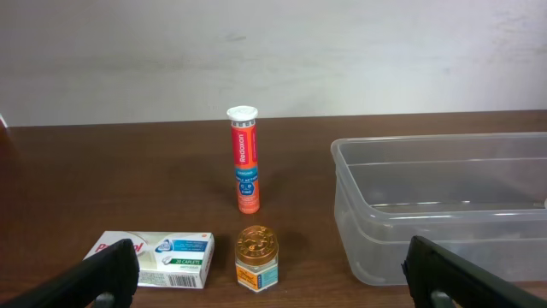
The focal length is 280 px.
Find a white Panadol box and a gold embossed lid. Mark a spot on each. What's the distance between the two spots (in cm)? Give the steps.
White Panadol box: pixel (173, 253), depth ~ 26.6 cm
Gold embossed lid: pixel (257, 247), depth ~ 24.6 cm
Difference across the image ~ 8.3 cm
Depth difference = 26.6 - 24.6 = 2.0 cm
Total distance = sqrt(difference across the image**2 + depth difference**2) = sqrt(8.3**2 + 2.0**2) = 8.5 cm
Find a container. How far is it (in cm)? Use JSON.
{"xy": [450, 188], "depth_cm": 35.3}
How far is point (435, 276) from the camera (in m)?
0.078
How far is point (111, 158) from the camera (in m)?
0.479
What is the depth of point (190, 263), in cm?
25.8
